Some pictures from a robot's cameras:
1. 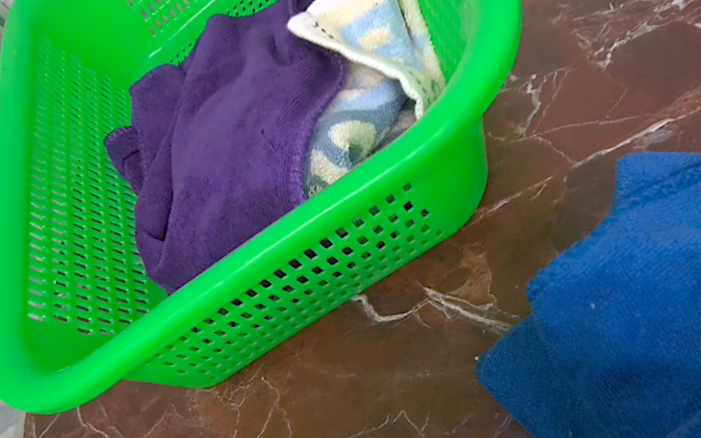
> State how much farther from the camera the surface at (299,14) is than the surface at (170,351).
5.3 cm
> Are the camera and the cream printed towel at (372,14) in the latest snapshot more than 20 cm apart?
yes
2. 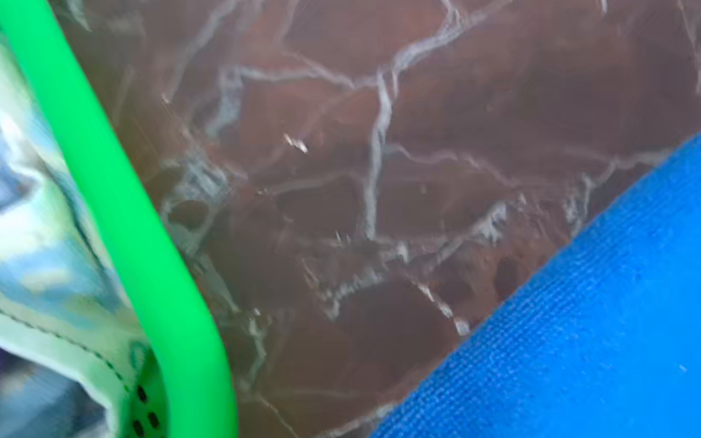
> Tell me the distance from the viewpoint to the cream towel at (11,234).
19.4 cm
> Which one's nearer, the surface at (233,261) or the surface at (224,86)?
the surface at (233,261)
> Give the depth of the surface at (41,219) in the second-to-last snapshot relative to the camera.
31.5 cm
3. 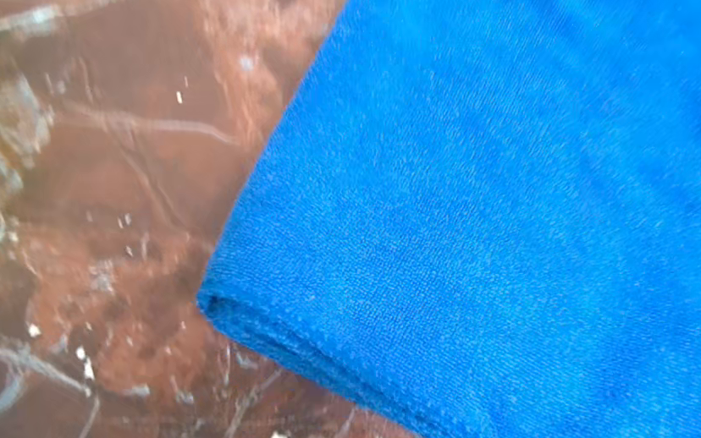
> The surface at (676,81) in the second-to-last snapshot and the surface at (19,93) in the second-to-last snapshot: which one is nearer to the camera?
the surface at (19,93) in the second-to-last snapshot
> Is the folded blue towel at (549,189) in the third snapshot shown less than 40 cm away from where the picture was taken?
yes
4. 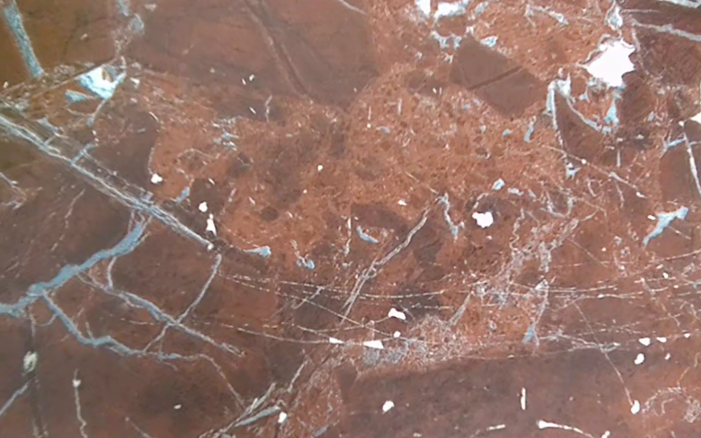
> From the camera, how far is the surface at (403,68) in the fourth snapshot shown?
19.8 cm
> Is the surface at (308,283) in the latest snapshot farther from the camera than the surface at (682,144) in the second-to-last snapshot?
no
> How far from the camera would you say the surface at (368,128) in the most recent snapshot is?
18.9 cm
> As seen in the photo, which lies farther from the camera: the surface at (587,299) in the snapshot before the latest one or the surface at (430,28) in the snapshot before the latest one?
the surface at (430,28) in the snapshot before the latest one
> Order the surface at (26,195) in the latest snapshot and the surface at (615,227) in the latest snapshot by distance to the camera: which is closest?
the surface at (26,195) in the latest snapshot
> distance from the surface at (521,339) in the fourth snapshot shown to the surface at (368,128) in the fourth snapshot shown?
7.9 cm
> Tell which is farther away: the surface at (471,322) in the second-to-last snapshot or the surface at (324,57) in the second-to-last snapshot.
the surface at (324,57) in the second-to-last snapshot
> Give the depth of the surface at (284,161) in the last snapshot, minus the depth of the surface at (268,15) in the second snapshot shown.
-13.1 cm
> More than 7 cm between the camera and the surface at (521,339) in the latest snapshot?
yes
